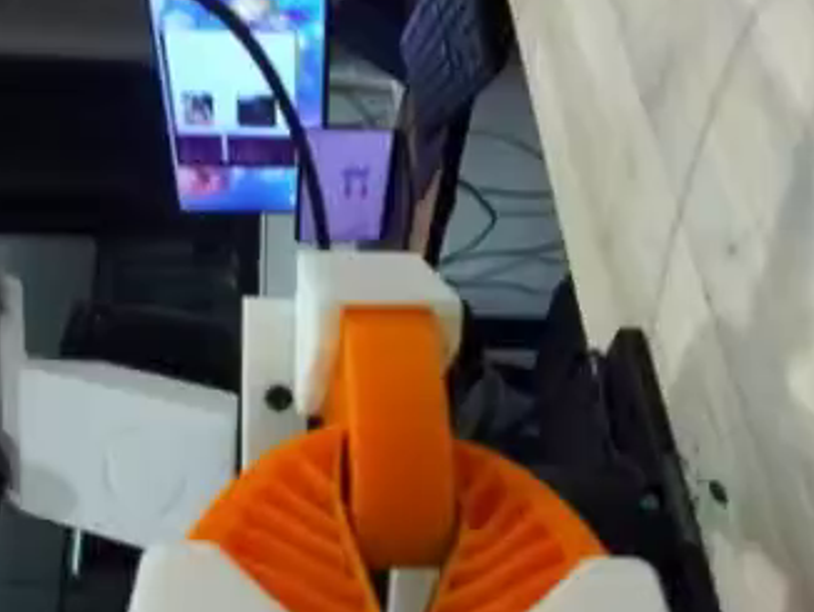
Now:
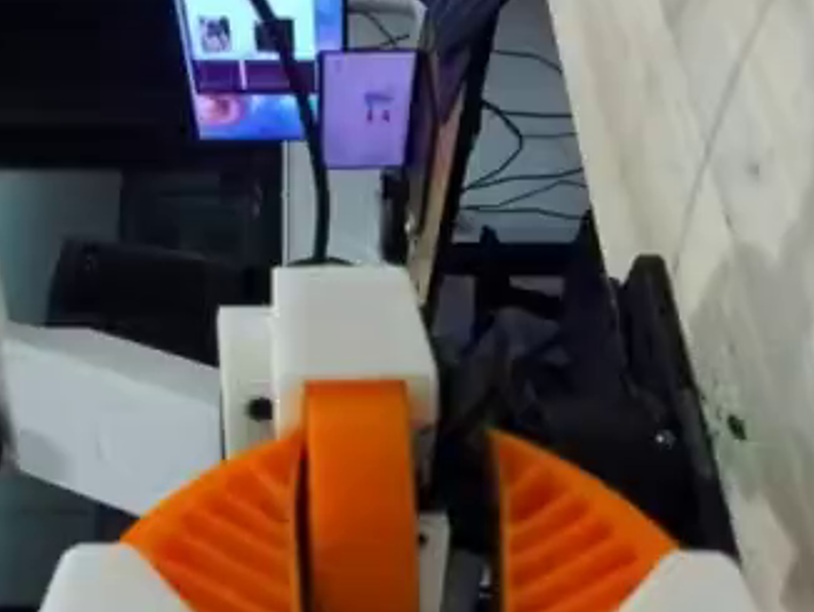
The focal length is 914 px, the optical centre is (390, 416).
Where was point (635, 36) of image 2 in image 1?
[612, 121]
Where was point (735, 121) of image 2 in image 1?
[710, 201]
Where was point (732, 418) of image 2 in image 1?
[713, 483]
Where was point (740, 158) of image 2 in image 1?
[718, 239]
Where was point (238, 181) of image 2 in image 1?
[213, 251]
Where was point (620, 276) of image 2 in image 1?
[602, 347]
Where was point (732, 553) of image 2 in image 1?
out of view
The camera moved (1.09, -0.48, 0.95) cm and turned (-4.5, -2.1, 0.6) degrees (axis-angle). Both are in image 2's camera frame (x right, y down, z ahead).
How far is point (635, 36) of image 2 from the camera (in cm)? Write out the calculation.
In image 1: (612, 121)
Lens distortion: small
Without the rotation = (612, 121) rotated by (4.5, 2.1, -0.6) degrees = (651, 34)
Disparity in x = 651 - 635 = 16 px
Pixels from centre = 651 - 390 = 261 px
Depth = (focal length · move right - pixels from centre · move ahead) / disparity = (914 · 1.09 - 261 · 0.95) / 16 = (996.26 - 247.95) / 16 = 748.31 / 16 = 46.8 cm
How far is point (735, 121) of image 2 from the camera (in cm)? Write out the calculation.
In image 1: (710, 201)
Lens distortion: small
Without the rotation = (710, 201) rotated by (4.5, 2.1, -0.6) degrees = (753, 116)
Disparity in x = 753 - 735 = 18 px
Pixels from centre = 753 - 390 = 363 px
Depth = (focal length · move right - pixels from centre · move ahead) / disparity = (914 · 1.09 - 363 · 0.95) / 18 = (996.26 - 344.85) / 18 = 651.41 / 18 = 36.2 cm
